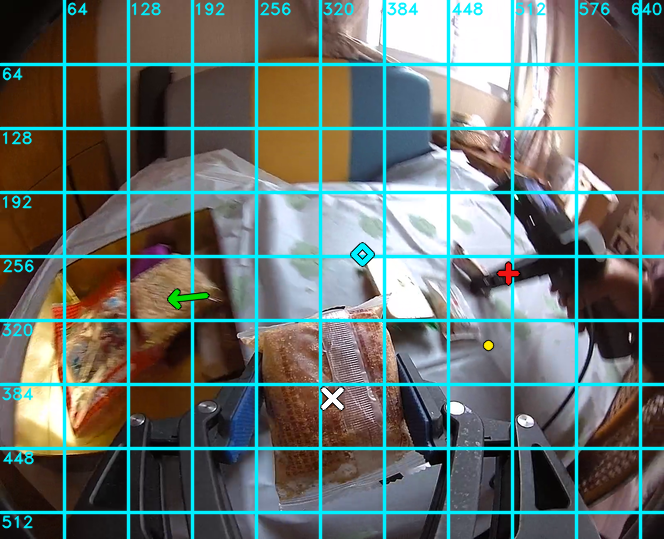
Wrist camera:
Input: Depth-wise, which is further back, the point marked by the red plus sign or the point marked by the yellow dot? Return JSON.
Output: {"answer": "point marked by the yellow dot"}
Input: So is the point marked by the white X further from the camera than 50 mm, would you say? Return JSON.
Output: {"answer": true}
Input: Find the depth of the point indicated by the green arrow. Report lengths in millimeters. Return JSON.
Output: {"answer_mm": 192}
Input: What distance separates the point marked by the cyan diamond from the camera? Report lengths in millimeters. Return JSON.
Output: {"answer_mm": 322}
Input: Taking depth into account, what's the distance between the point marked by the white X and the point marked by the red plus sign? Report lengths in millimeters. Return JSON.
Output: {"answer_mm": 203}
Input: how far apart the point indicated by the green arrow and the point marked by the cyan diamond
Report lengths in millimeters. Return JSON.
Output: {"answer_mm": 229}
